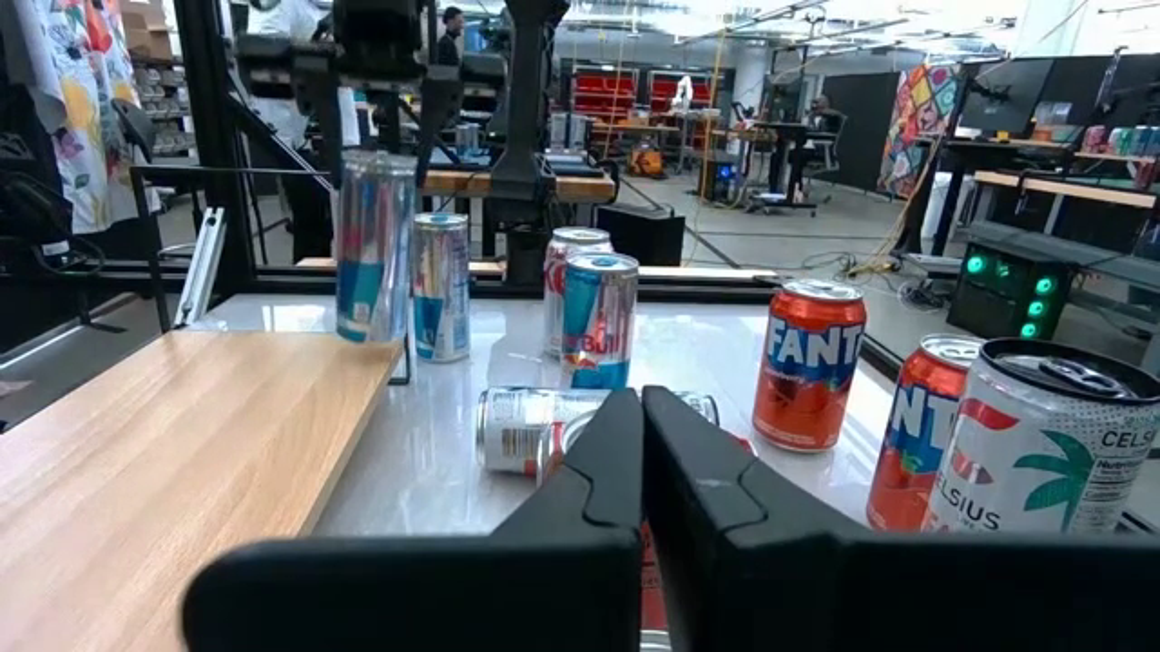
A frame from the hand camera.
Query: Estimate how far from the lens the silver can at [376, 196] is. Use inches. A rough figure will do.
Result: 16 in
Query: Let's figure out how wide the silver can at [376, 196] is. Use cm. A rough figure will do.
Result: 5 cm
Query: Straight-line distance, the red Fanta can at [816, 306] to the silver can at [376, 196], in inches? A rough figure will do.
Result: 12 in
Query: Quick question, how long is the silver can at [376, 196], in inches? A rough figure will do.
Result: 5 in
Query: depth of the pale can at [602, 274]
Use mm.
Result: 417 mm
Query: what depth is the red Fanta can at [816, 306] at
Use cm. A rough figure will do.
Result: 41 cm
